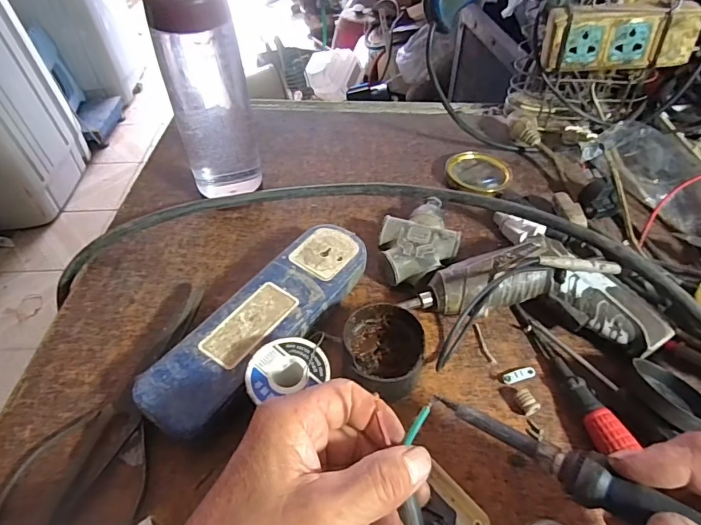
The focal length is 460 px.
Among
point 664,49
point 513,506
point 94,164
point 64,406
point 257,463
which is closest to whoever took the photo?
point 257,463

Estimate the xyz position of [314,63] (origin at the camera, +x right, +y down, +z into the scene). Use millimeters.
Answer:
(-147, -809, 1855)

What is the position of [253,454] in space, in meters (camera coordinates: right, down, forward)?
(-0.045, 0.089, 0.211)

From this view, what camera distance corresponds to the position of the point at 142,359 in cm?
33.9

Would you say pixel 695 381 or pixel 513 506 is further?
pixel 695 381

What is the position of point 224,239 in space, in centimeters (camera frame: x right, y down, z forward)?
(-11.8, -2.2, 42.9)

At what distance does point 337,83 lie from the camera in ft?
6.215

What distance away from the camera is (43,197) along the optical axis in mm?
1524

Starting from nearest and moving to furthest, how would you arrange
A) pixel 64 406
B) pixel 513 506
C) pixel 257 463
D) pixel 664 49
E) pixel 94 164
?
1. pixel 257 463
2. pixel 513 506
3. pixel 64 406
4. pixel 664 49
5. pixel 94 164

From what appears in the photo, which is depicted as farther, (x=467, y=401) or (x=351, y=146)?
(x=351, y=146)

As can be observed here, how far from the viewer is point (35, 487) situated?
0.936 ft

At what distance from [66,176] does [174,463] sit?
1.686m

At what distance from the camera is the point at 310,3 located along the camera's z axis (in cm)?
251.2

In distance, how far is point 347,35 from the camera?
2.214 m

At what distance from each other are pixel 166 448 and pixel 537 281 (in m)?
0.292

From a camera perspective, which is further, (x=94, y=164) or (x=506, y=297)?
(x=94, y=164)

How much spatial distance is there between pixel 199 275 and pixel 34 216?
1.462m

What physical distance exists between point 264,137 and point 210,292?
227mm

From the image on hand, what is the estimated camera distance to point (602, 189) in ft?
1.426

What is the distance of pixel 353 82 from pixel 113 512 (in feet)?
6.263

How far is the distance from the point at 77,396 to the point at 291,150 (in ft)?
1.064

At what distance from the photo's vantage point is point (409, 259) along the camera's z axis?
14.74 inches

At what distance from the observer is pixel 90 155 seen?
180.5 centimetres
